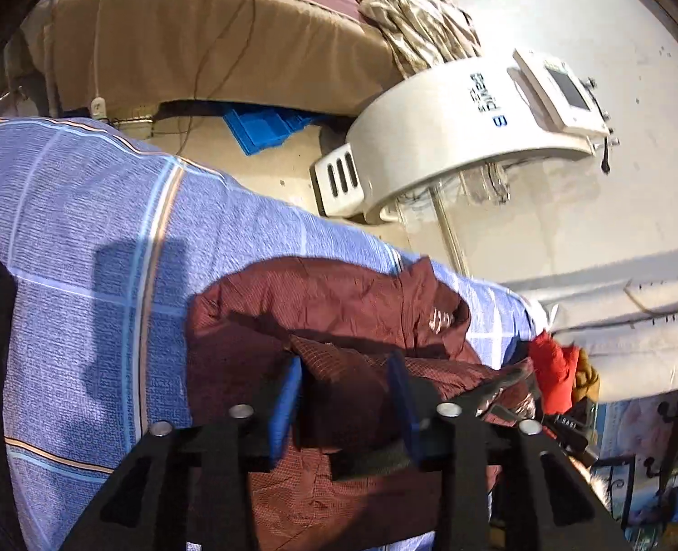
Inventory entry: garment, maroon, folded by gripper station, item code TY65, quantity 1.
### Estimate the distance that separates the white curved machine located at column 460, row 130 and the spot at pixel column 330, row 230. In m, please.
0.613m

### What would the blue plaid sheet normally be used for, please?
It is normally used to cover a bed.

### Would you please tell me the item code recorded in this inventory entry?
The item code recorded is TY65.

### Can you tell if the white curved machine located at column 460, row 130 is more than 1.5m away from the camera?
no

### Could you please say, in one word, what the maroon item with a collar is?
Shirt

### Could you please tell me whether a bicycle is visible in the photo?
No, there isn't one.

